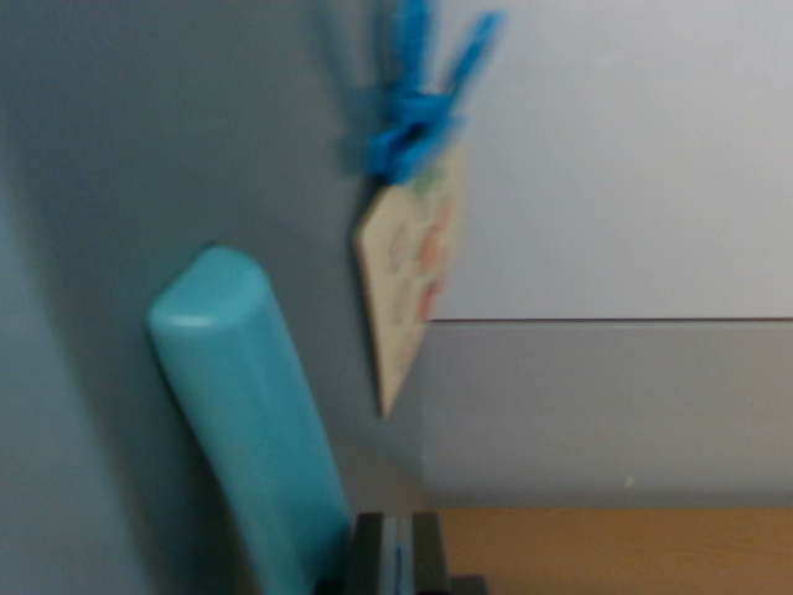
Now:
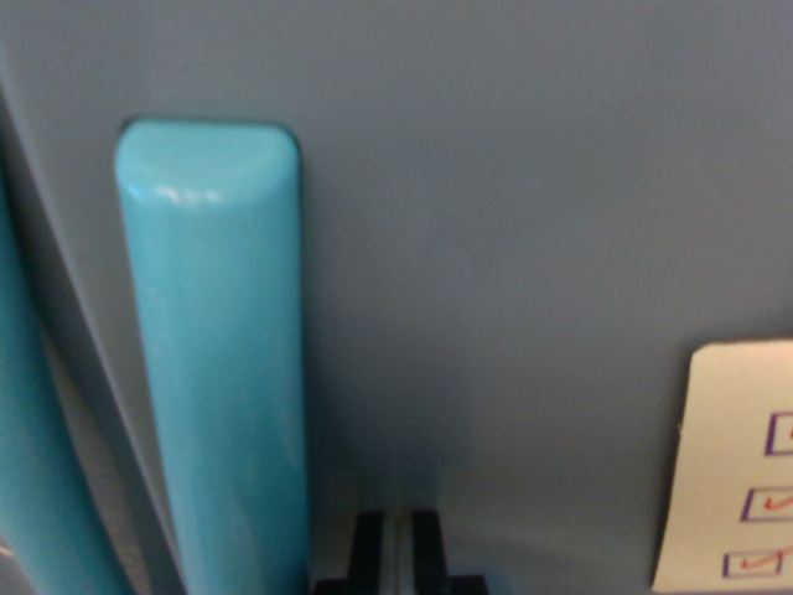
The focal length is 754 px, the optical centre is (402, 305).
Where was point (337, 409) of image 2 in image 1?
out of view
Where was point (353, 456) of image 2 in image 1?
out of view
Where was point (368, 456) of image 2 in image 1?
out of view
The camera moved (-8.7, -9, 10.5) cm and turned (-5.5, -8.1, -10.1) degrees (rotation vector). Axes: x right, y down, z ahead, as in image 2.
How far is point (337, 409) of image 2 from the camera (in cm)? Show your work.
In image 1: out of view, so can't triangulate
Estimated depth: about 13.5 cm
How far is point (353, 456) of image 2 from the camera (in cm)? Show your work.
In image 1: out of view, so can't triangulate
Estimated depth: about 14.2 cm
